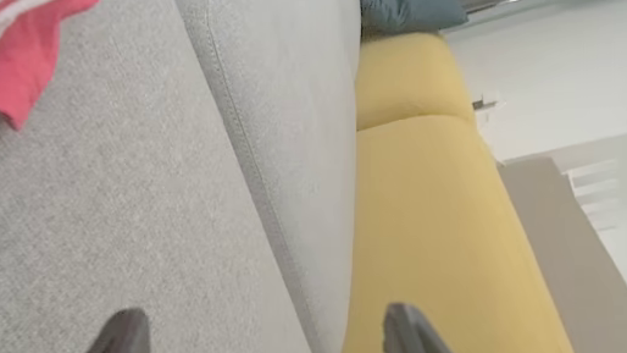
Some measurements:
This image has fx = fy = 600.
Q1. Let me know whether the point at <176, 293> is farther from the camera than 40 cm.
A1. No

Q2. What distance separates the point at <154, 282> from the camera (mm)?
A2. 261 mm

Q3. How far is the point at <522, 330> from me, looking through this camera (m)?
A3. 0.901 m

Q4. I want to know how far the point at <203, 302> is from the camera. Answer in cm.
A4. 30.3 cm

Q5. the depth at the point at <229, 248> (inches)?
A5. 14.4 in

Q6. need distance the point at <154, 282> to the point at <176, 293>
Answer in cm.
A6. 2.1 cm

